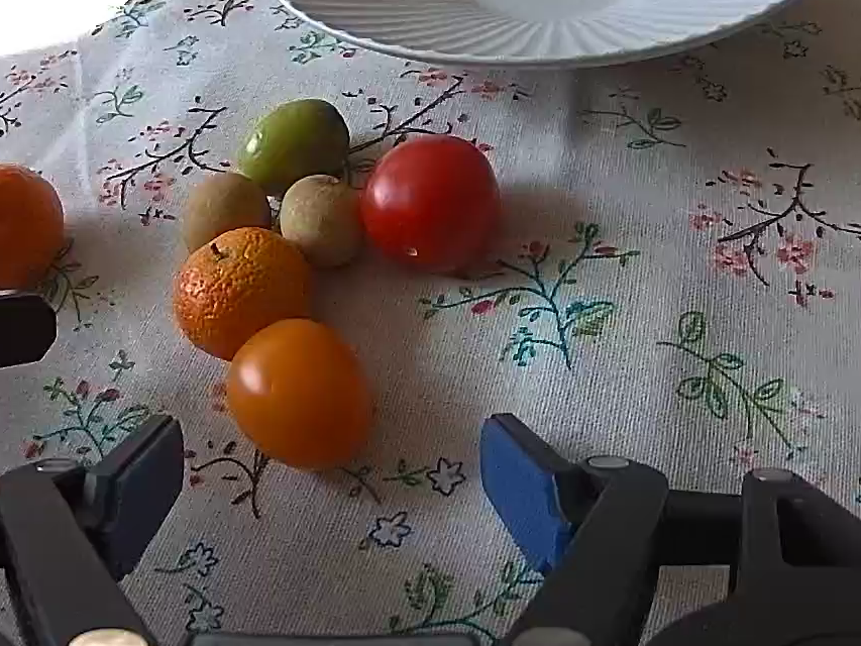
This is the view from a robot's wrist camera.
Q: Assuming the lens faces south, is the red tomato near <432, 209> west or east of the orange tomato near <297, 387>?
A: west
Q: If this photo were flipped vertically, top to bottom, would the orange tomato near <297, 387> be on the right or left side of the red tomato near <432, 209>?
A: left
